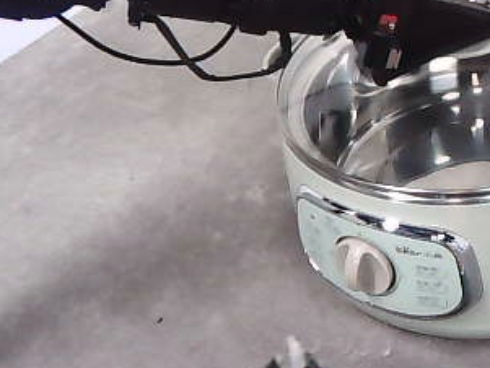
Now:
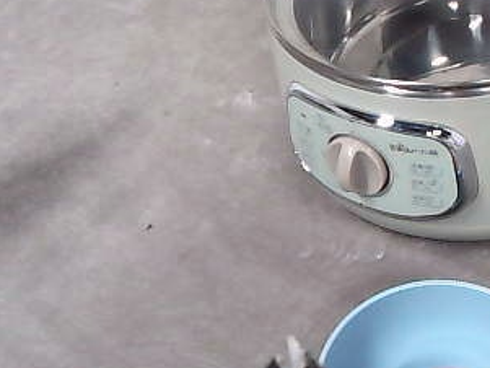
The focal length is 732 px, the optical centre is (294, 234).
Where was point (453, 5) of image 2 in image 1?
[455, 110]
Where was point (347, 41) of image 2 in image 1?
[353, 144]
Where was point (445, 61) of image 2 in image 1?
[448, 160]
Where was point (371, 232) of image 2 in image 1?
[379, 329]
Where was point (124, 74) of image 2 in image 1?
[140, 169]
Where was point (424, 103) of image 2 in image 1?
[427, 209]
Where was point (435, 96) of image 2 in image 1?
[439, 203]
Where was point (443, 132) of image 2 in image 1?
[447, 236]
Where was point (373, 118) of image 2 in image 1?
[379, 221]
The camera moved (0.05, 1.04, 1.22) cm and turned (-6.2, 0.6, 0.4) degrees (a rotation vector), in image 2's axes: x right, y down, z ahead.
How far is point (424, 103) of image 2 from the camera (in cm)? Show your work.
In image 1: (427, 209)
Lens distortion: small
Corrected for the turn = (427, 209) rotated by (6.2, -0.6, -0.4) degrees = (420, 128)
Parallax in y = 128 - 103 = 25 px
Pixels from centre = 128 - 234 = -106 px
Depth = (focal length × move down - pixels from centre × move ahead) / parallax = (732 × 1.04 - (-106) × 1.22) / 25 = (761.28 - (-129.32)) / 25 = 890.6 / 25 = 35.6 cm
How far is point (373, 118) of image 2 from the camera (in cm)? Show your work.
In image 1: (379, 221)
Lens distortion: small
Corrected for the turn = (379, 221) rotated by (6.2, -0.6, -0.4) degrees = (371, 141)
Parallax in y = 141 - 118 = 23 px
Pixels from centre = 141 - 234 = -93 px
Depth = (focal length × move down - pixels from centre × move ahead) / parallax = (732 × 1.04 - (-93) × 1.22) / 23 = (761.28 - (-113.46)) / 23 = 874.74 / 23 = 38.0 cm
